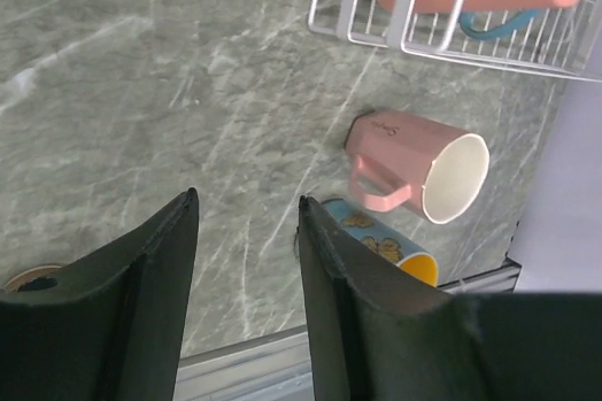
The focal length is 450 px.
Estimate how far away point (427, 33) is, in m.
0.461
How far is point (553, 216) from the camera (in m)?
0.735
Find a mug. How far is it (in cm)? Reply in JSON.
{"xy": [424, 164], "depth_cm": 35.6}
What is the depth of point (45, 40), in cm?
28.1
